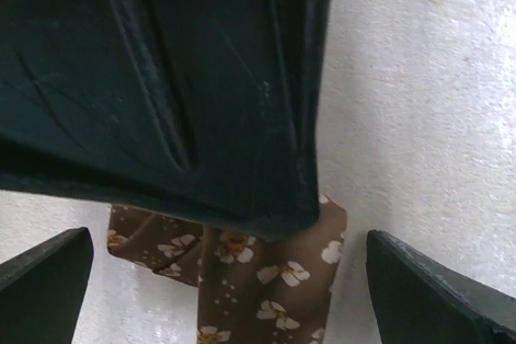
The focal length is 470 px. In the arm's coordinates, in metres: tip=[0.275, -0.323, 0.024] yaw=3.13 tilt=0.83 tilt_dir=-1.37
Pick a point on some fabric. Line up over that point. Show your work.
Fabric: pixel (262, 279)
Going straight down, the gripper lands at: (227, 239)
Error right in the image: about 0.018 m
Error up in the image: about -0.003 m
Image right, in the arm's axes = (cos(yaw), sin(yaw)) = (cos(3.13), sin(3.13)) = (-1.000, 0.012)
Image up, in the arm's axes = (-sin(yaw), cos(yaw)) = (-0.012, -1.000)
Move = error right * image right + error up * image up = 0.018 * (-1.000, 0.012) + (-0.003) * (-0.012, -1.000) = (-0.018, 0.003) m
Goal = tip + move = (0.275, -0.323) + (-0.018, 0.003) = (0.257, -0.320) m
Length of the move = sqrt((-0.018)^2 + 0.003^2) = 0.018 m
Already lined up (within 0.02 m)? 0.018 < 0.02, so yes
